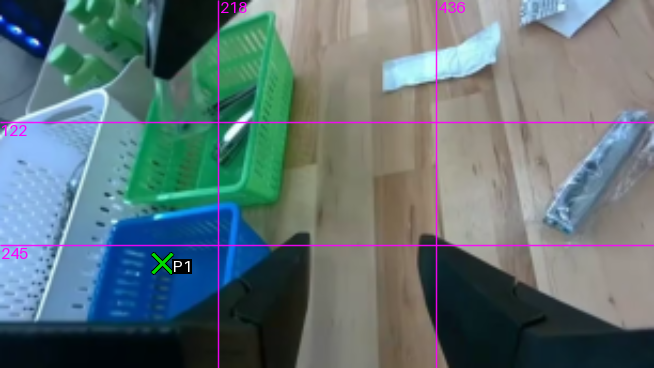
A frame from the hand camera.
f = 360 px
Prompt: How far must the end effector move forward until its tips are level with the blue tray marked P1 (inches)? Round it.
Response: approx. 6 inches

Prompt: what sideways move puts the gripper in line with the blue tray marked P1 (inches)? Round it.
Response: left 6 inches

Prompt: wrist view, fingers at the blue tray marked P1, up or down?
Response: down

